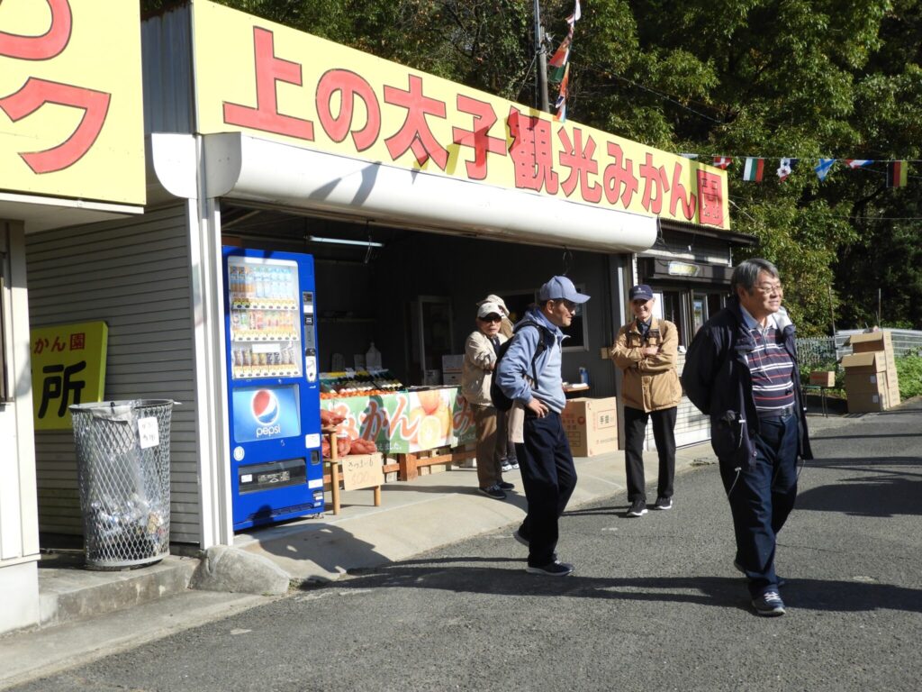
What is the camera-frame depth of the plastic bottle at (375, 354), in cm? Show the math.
Edge pixels: (372, 341), (374, 370)
Physical span parallel to the image plane ≈ 29.6 cm
Span in the image = √((374 - 372)² + (370 - 341)²) = 29 px
Focal length ≈ 1070 px
Depth = focal length · physical span / span in the image = 1070 · 29.6 / 29 = 1092.1 cm
